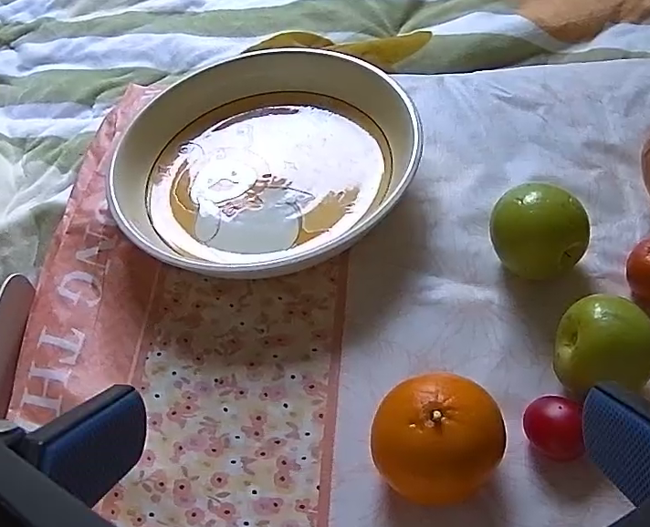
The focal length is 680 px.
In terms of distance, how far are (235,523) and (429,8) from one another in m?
0.770

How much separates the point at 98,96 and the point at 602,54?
666mm

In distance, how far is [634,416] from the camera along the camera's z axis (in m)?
0.113

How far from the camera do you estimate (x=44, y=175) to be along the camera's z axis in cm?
77.5

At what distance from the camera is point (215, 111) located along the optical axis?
48.1 cm

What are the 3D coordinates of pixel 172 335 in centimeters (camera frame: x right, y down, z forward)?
(-8.7, 4.1, 37.9)

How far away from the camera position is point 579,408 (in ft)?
1.002

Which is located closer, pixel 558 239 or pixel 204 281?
pixel 558 239

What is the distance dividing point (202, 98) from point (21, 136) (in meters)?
0.479

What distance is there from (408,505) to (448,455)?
4.5 centimetres

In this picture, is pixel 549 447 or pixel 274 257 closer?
pixel 549 447

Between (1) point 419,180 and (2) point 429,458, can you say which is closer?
(2) point 429,458

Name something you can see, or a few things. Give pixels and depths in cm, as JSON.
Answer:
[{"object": "patterned runner", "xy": [231, 423], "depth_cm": 34.2}]

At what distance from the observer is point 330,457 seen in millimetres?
325

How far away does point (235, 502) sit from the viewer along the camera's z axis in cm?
31.6

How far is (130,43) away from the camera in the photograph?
91.1cm

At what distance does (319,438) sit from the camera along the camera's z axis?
1.089 ft

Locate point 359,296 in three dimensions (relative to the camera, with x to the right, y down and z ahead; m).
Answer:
(0.019, 0.019, 0.381)
